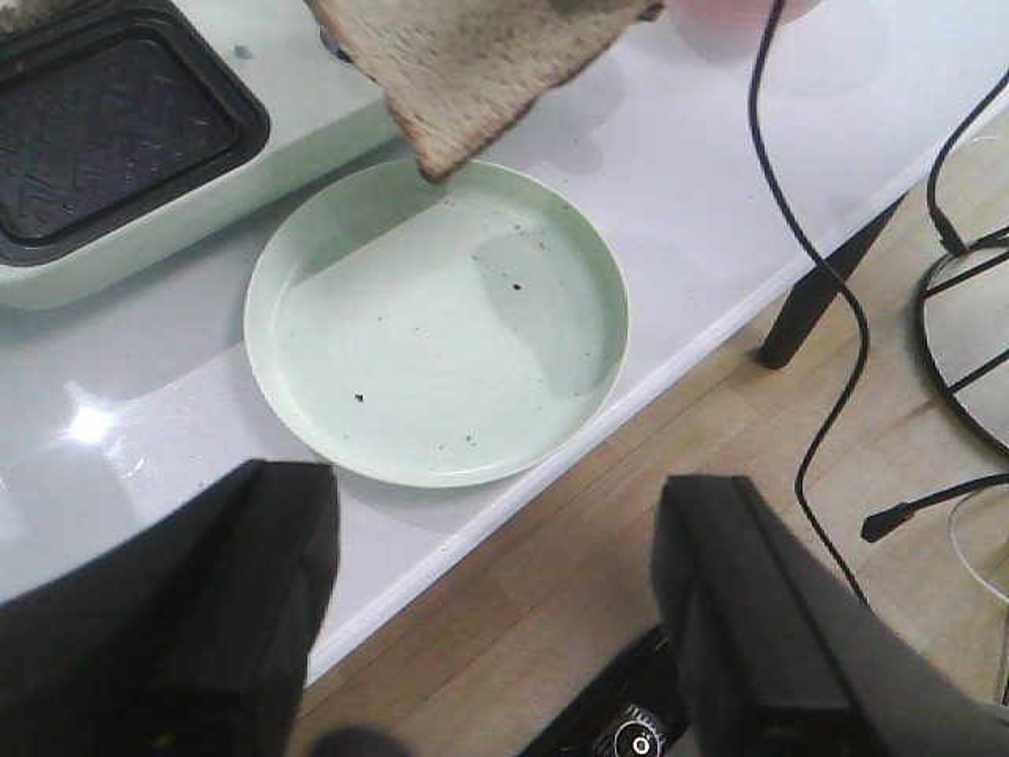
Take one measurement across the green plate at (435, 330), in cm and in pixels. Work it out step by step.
Real size ≈ 18.4 cm
Edge pixels: (244, 320), (628, 328)
Size in pixels = √((628 − 244)² + (328 − 320)²) = 384 px
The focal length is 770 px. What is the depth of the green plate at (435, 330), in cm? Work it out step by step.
Depth = focal length × real size / size in pixels = 770 × 18.4 / 384 = 36.9 cm
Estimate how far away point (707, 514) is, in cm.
10.0
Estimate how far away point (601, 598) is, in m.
1.083
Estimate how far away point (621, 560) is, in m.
1.109
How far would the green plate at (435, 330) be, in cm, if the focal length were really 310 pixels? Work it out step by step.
Depth = focal length × real size / size in pixels = 310 × 18.4 / 384 = 14.9 cm
